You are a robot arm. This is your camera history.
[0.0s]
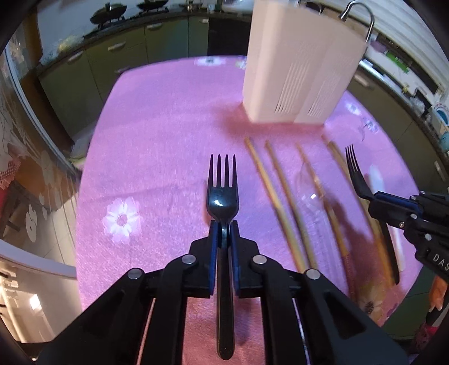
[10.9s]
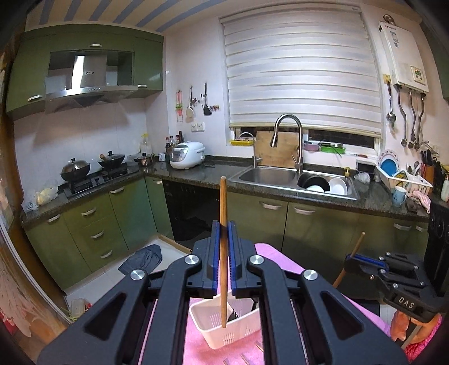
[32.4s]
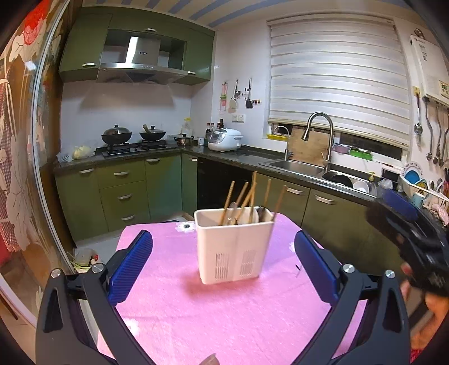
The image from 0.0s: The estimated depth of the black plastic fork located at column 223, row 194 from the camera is 13.9 cm.
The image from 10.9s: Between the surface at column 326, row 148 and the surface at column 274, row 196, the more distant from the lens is the surface at column 326, row 148.
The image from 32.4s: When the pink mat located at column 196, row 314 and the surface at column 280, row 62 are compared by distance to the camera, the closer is the pink mat located at column 196, row 314.
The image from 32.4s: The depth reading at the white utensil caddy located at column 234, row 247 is 29.7 cm.
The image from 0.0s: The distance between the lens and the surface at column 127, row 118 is 20.7 cm.
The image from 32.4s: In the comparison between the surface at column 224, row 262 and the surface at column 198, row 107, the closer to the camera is the surface at column 224, row 262.
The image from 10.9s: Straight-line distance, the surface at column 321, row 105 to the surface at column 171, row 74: 162.1 cm.
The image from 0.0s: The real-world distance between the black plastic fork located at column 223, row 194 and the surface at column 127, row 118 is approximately 18.3 cm.
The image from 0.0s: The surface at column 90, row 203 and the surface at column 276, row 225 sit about 18.7 cm from each other.
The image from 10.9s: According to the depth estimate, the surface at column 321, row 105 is 111.3 cm from the camera.
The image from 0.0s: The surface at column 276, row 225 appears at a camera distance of 14.7 cm.
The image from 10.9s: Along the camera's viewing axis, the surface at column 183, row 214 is 138.4 cm out.
